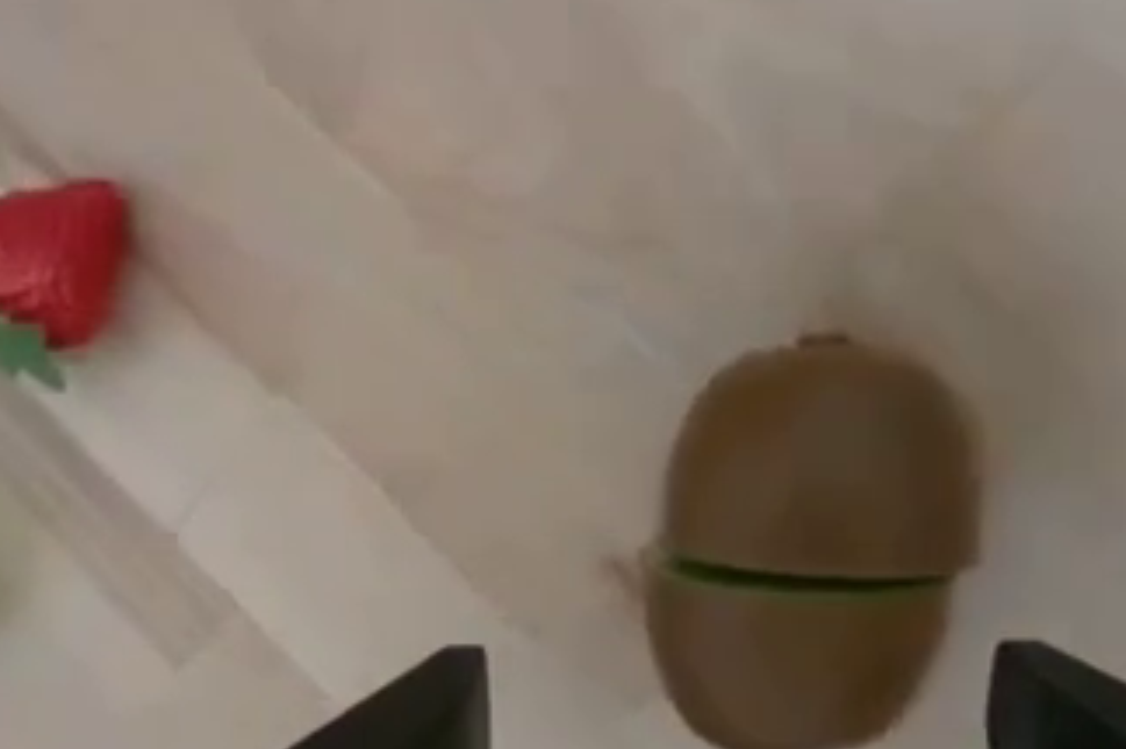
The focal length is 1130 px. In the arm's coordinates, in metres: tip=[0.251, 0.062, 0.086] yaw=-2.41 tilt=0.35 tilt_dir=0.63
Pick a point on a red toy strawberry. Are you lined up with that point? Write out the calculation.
Red toy strawberry: pixel (40, 242)
Where the gripper would land: (839, 511)
Gap right in the image: about -0.154 m
Gap up in the image: about 0.031 m
Image right, in the arm's axes = (cos(yaw), sin(yaw)) = (cos(-2.41), sin(-2.41)) = (-0.744, -0.668)
Image up, in the arm's axes = (-sin(yaw), cos(yaw)) = (0.668, -0.744)
Move = gap right * image right + gap up * image up = -0.154 * (-0.744, -0.668) + 0.031 * (0.668, -0.744) = (0.135, 0.080) m
Target = tip + move = (0.251, 0.062) + (0.135, 0.080) = (0.386, 0.142) m
Length of the move = sqrt(0.135^2 + 0.080^2) = 0.157 m
Lined up (within 0.02 m)? 0.157 >= 0.02, so no
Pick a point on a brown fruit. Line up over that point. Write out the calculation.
Brown fruit: pixel (820, 489)
Where the gripper would land: (839, 511)
Gap right in the image: about -0.003 m
Gap up in the image: about 0.003 m
Image right, in the arm's axes = (cos(yaw), sin(yaw)) = (cos(-2.41), sin(-2.41)) = (-0.744, -0.668)
Image up, in the arm's axes = (-sin(yaw), cos(yaw)) = (0.668, -0.744)
Move = gap right * image right + gap up * image up = -0.003 * (-0.744, -0.668) + 0.003 * (0.668, -0.744) = (0.004, 0.000) m
Target = tip + move = (0.251, 0.062) + (0.004, 0.000) = (0.255, 0.062) m
Length of the move = sqrt(0.004^2 + 0.000^2) = 0.004 m
Lined up before moving (within 0.02 m)? 0.004 < 0.02, so yes
